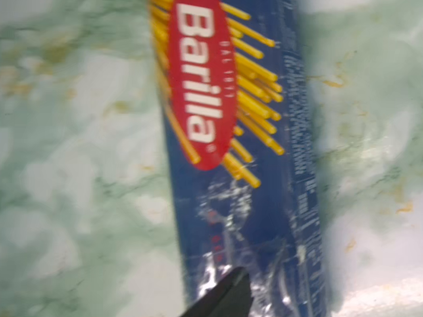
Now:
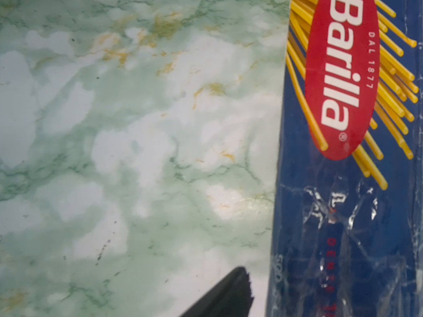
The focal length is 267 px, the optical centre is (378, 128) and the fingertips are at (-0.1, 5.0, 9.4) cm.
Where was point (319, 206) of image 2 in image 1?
[201, 211]
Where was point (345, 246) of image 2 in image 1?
[228, 240]
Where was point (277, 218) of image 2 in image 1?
[176, 225]
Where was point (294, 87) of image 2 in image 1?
[164, 107]
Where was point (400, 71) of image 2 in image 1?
[261, 73]
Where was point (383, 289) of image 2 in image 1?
[266, 268]
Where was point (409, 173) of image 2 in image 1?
[281, 167]
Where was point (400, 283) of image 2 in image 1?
[282, 260]
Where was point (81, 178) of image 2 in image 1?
[23, 209]
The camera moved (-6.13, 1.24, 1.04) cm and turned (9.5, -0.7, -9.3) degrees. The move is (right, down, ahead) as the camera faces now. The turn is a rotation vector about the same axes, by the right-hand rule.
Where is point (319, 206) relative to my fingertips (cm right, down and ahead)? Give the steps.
Same point in image 1: (201, 211)
Lens distortion: small
With the camera's turn undone = (201, 211) rotated by (-9.5, 0.7, 9.3) degrees = (180, 229)
Shift in x = 180 − 319 = -139 px
Pixels from centre = 180 − 378 = -198 px
Depth = (focal length × move right − pixels from centre × move ahead) ÷ shift = (267 × (-6.13) − (-198) × 1.04) ÷ (-139) = (-1636.71 − (-205.92)) ÷ (-139) = -1430.79 ÷ (-139) = 10.3 cm
Right of the camera = (x − centre x) × depth ÷ focal length = (319 − 378) × 10.3 ÷ 267 = -2.3 cm
Down from the camera = (y − centre y) × depth ÷ focal length = (206 − 128) × 10.3 ÷ 267 = 3.0 cm
Offset = (right, down, depth) − fingertips = (-2.3, 3.0, 10.3) − (-0.1, 5.0, 9.4) = (-2.2, -2.0, 0.9) cm
If I closed now, would that point be between the fingertips? no
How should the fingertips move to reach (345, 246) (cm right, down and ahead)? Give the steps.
Same point in image 1: (228, 240)
Lens distortion: small
With the camera's turn undone = (228, 240) rotated by (-9.5, 0.7, 9.3) degrees = (199, 267)
Shift in x = 199 − 345 = -146 px
Pixels from centre = 199 − 378 = -179 px
Depth = (focal length × move right − pixels from centre × move ahead) ÷ shift = (267 × (-6.13) − (-179) × 1.04) ÷ (-146) = (-1636.71 − (-186.16)) ÷ (-146) = -1450.55 ÷ (-146) = 9.9 cm
Right of the camera ≈ -1.2 cm
Down from the camera ≈ 4.1 cm
Offset = (right, down, depth) − fingertips = (-1.2, 4.1, 9.9) − (-0.1, 5.0, 9.4) = (-1.1, -0.9, 0.5) cm
If I closed now, would that point be between the fingertips? maybe
